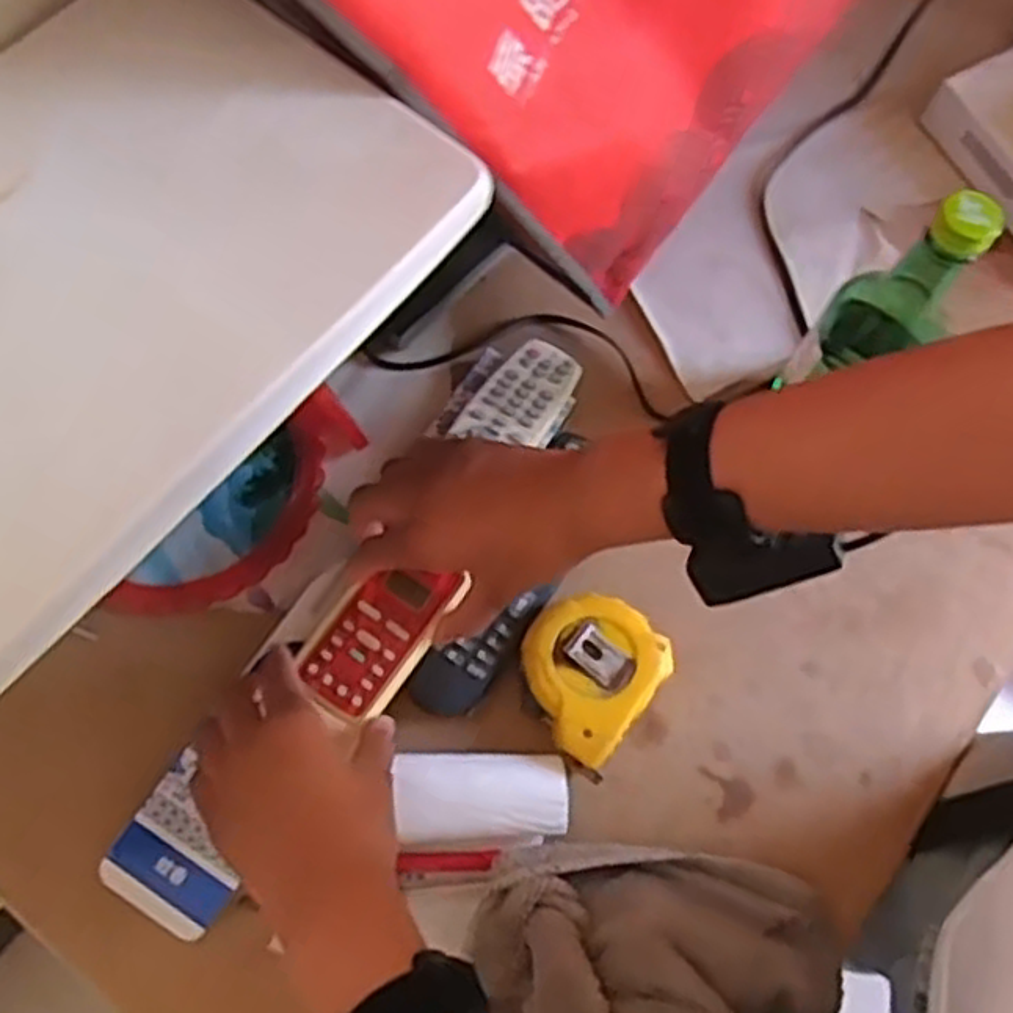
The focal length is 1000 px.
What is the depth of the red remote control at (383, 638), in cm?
54.4
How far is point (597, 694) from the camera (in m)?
0.544
